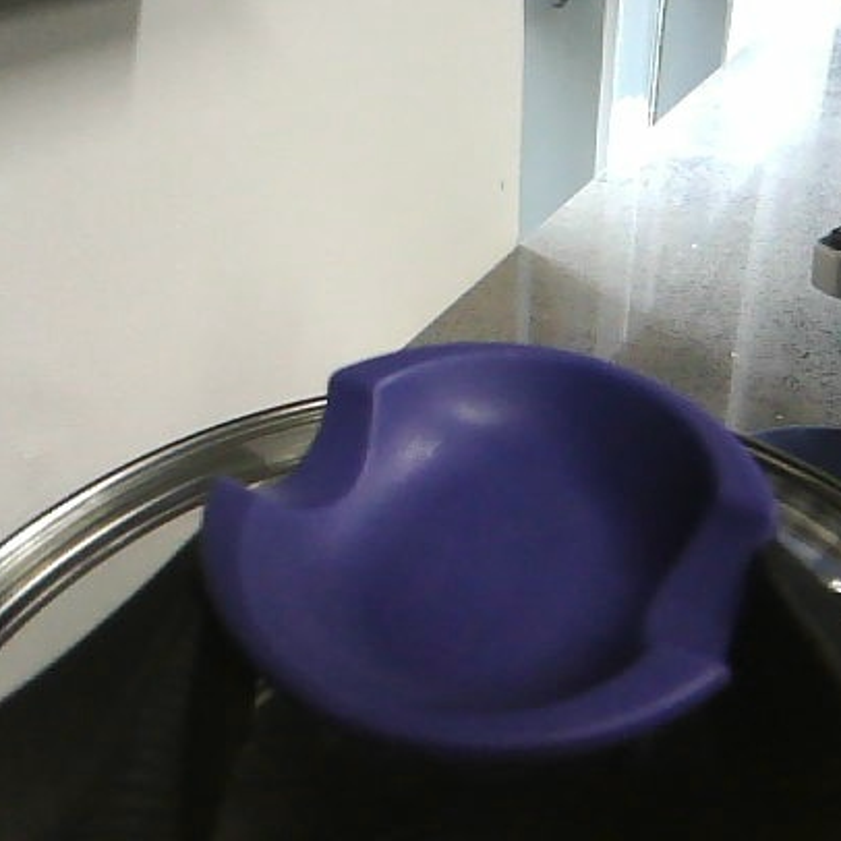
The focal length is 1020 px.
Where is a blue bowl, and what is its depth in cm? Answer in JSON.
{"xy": [506, 545], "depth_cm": 11.7}
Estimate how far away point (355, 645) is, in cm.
10.4
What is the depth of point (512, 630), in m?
0.108
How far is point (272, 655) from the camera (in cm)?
9.6
